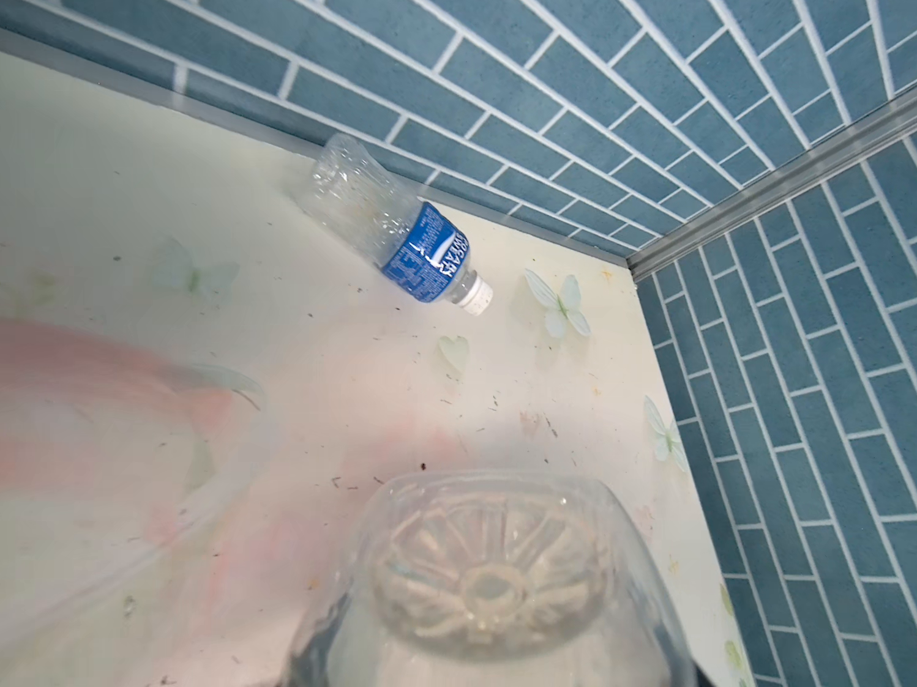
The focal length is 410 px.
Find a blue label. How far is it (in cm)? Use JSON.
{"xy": [425, 262], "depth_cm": 31.4}
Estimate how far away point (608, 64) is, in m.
0.354
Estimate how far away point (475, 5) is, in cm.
28.8
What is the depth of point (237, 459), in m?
0.241
